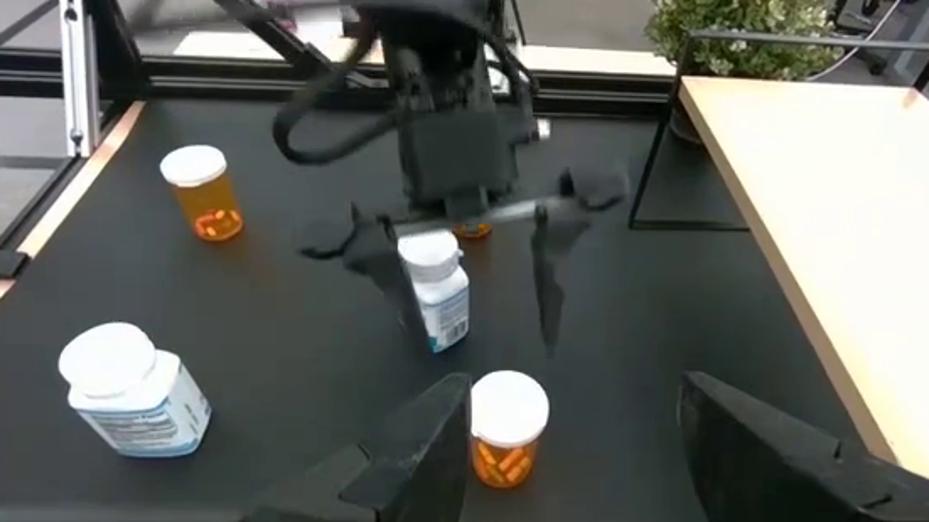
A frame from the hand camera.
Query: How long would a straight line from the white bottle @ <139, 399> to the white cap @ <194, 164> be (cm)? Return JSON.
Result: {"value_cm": 21.4}
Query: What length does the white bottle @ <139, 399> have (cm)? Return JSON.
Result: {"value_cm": 9.2}
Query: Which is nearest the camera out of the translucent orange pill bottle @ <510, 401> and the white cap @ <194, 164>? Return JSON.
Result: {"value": "translucent orange pill bottle"}
